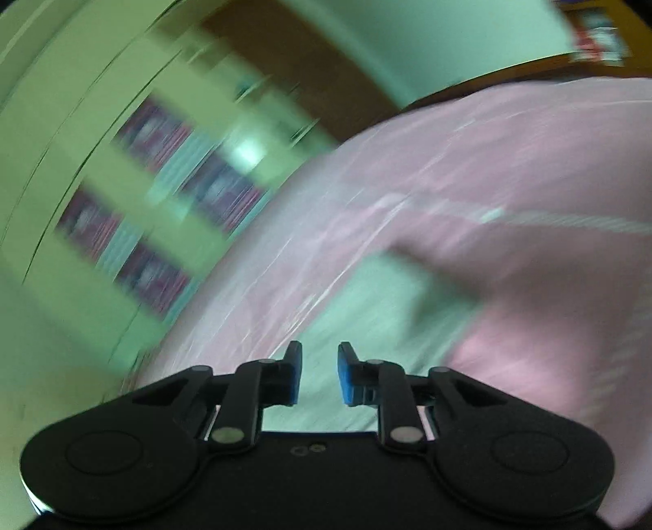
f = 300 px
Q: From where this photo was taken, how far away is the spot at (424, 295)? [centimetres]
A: 19.0 centimetres
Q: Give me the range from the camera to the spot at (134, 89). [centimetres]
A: 144.9 centimetres
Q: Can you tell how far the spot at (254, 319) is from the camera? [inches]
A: 17.5 inches
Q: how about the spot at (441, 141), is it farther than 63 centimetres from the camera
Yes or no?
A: no
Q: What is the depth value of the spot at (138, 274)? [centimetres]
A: 179.7 centimetres
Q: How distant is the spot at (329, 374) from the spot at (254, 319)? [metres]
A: 0.257 metres
